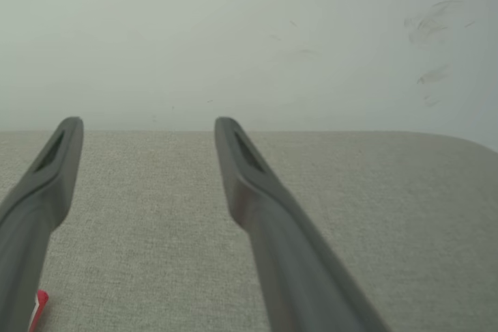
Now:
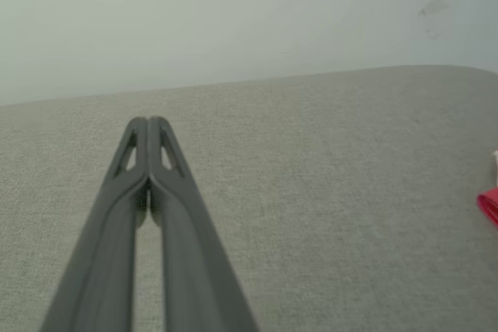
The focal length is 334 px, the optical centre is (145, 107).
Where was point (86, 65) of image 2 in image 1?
[97, 99]
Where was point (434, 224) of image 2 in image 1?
[420, 297]
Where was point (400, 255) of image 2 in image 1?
[386, 326]
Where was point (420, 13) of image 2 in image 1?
[419, 81]
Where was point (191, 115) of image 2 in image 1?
[197, 163]
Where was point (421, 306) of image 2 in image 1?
out of view
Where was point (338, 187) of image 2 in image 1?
[333, 252]
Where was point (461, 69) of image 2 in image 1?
[455, 141]
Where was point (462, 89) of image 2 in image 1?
[455, 163]
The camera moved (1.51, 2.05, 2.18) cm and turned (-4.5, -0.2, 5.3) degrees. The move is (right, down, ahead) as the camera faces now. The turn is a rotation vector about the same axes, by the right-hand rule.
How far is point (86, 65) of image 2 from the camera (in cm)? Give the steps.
Match in image 1: (97, 99)
Lens distortion: small
With the camera's turn undone = (97, 99) rotated by (4.5, 0.2, -5.3) degrees = (96, 77)
Disparity in y = 77 − 65 = 12 px
Pixels from centre = 77 − 107 = -30 px
Depth = (focal length × move down − pixels from centre × move ahead) ÷ disparity = (334 × 2.05 − (-30) × 2.18) ÷ 12 = (684.7 − (-65.4)) ÷ 12 = 750.1 ÷ 12 = 62.5 cm
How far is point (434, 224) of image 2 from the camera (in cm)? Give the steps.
Match in image 1: (420, 297)
Lens distortion: too large to triangulate
Depth ≈ 21.3 cm
